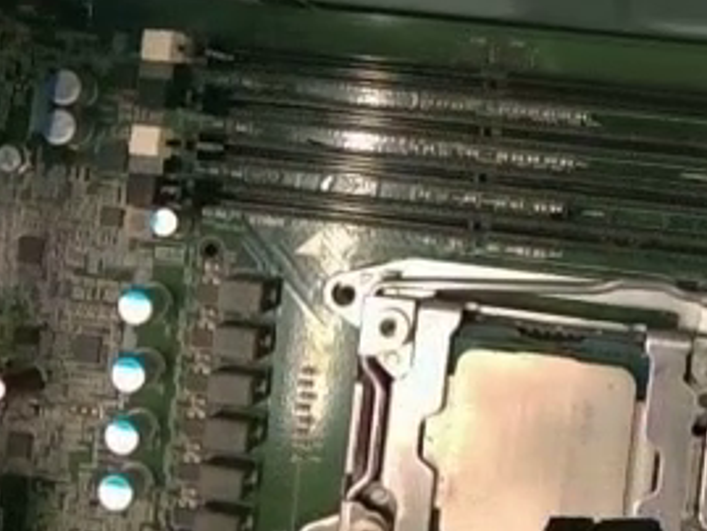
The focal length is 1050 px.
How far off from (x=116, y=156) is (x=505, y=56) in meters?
0.093

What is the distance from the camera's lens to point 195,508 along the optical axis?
0.250 meters

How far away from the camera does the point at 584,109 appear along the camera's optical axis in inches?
8.65

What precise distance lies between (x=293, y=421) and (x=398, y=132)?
2.72 inches

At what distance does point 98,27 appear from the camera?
250mm

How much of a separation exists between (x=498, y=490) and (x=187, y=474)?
72 mm

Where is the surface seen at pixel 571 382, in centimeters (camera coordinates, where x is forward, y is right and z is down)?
(21.9, 4.6, 2.5)

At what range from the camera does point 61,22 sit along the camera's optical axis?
0.252 metres

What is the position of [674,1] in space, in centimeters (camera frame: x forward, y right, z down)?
(17.8, 5.7, -4.7)

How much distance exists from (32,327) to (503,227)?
113 mm

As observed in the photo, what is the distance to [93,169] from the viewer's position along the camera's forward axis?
0.253 metres

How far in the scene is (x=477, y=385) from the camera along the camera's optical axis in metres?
0.225

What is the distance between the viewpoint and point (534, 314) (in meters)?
0.222

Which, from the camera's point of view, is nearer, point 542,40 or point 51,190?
point 542,40

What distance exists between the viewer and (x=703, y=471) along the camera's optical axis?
214 mm

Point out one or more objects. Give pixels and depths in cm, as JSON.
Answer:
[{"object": "shiny silver square cpu", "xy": [534, 448], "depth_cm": 22.2}, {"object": "metal-framed motherboard socket", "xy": [377, 419], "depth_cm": 23.4}]
